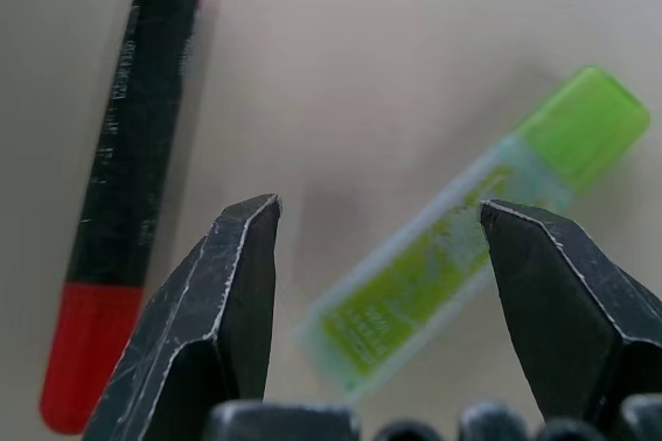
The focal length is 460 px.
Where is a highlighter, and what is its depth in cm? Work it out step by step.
Position in the image: (474, 226)
Opposite edges: (321, 367), (628, 91)
Apparent size = sqrt((628 - 321)^2 + (367 - 91)^2) = 413 px
Real size ≈ 10.8 cm
Distance from the camera = focal length * real size / apparent size = 460 * 10.8 / 413 = 12.0 cm
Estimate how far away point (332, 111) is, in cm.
13.3
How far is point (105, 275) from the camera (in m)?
0.11
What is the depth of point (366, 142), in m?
0.13
